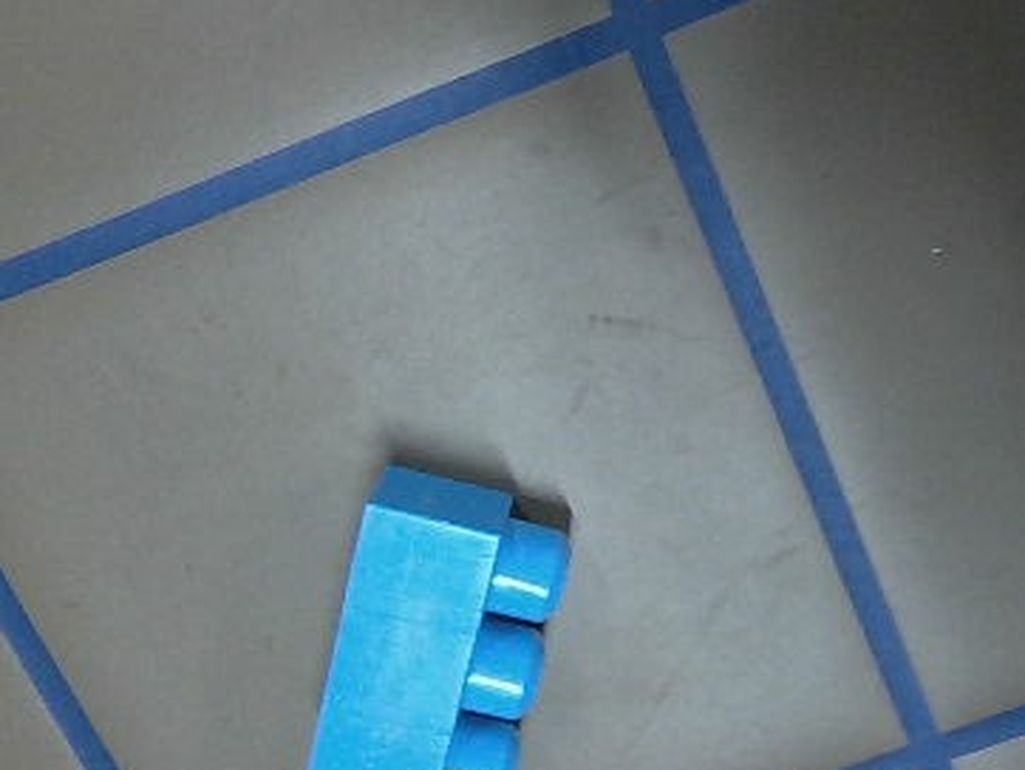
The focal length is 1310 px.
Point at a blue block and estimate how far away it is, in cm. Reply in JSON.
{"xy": [457, 584], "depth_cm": 35.3}
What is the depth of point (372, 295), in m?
0.345
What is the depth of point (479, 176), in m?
0.338
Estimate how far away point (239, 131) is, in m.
0.336
